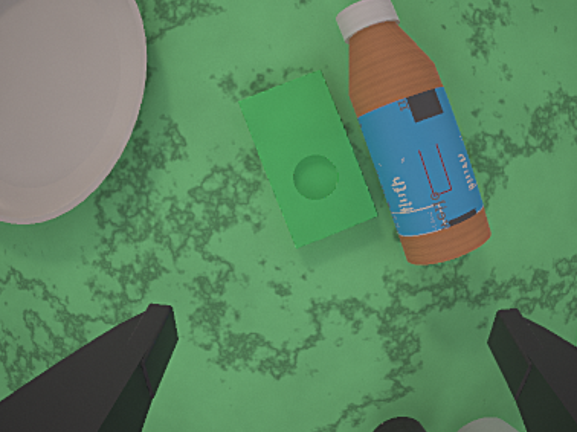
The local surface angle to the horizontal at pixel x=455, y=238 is 7°.
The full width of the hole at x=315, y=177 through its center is 23 mm.
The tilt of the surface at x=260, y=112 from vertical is 90°.
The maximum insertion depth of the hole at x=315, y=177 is 3 mm.
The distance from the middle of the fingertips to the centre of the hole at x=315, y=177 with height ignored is 32 mm.
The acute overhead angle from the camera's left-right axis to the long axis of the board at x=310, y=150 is 68°.
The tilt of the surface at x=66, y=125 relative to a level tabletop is 0°.
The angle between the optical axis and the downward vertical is 7°.
